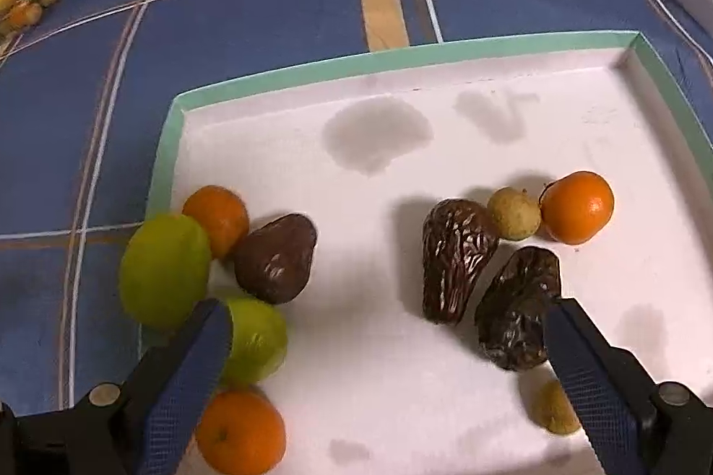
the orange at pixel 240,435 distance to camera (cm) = 14.3
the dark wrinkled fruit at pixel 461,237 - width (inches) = 1.0
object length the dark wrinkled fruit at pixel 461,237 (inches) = 2.0
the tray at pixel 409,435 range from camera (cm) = 16.7
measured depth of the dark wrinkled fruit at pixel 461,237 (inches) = 7.0
